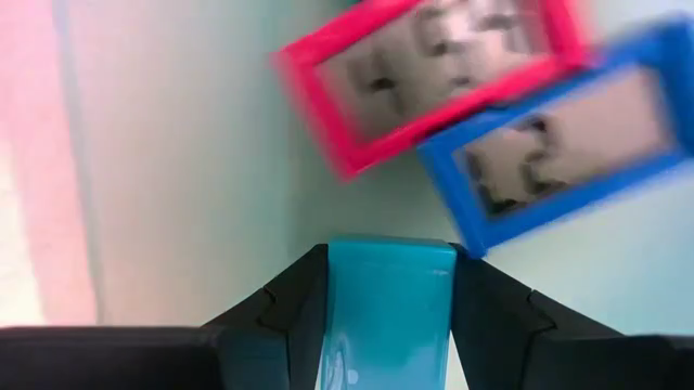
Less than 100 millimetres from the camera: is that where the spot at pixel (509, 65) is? yes
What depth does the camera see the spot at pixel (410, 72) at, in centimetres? 8.2 centimetres
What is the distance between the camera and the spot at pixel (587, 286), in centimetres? 13.4 centimetres
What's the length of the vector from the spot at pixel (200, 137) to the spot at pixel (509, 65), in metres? 0.077 metres
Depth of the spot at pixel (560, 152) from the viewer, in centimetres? 8.2 centimetres
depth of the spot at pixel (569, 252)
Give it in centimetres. 13.0 centimetres
